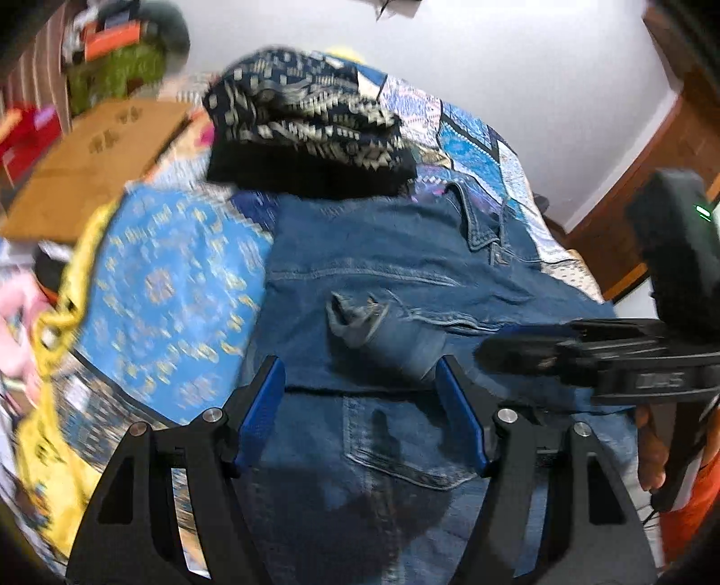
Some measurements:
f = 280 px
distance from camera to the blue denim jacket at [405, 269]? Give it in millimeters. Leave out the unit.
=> 255
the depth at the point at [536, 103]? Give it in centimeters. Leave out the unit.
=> 110.5
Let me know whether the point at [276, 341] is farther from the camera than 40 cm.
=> no
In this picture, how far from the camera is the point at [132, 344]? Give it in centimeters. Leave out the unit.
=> 17.2
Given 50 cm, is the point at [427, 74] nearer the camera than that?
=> no
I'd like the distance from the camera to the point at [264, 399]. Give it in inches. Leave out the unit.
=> 3.5
